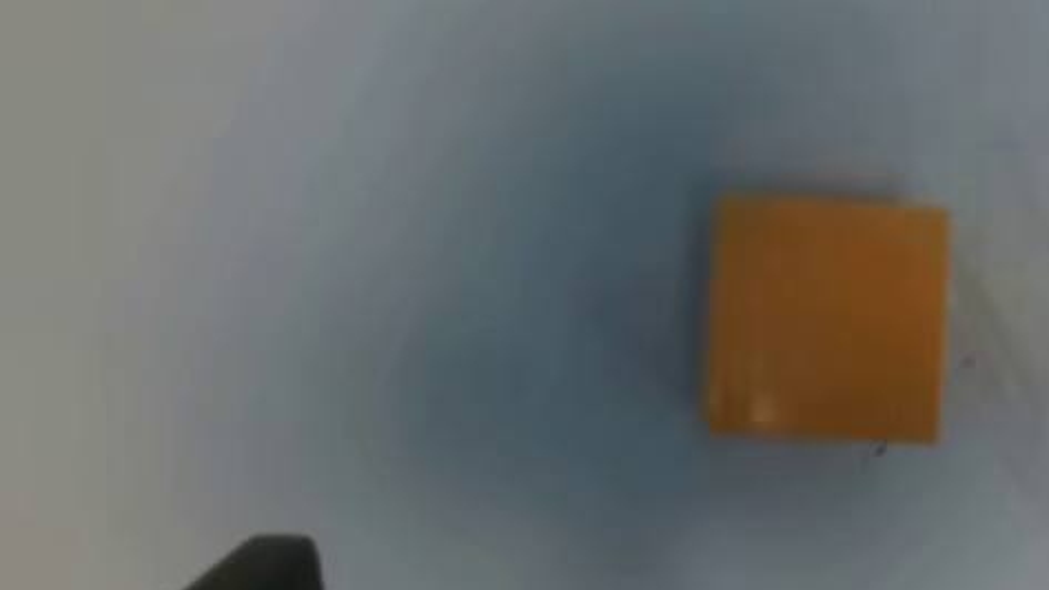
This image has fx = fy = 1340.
Q: Planning a pinch grasp on the orange cube at <826, 342>: how wide is it (mm)?
A: 40 mm
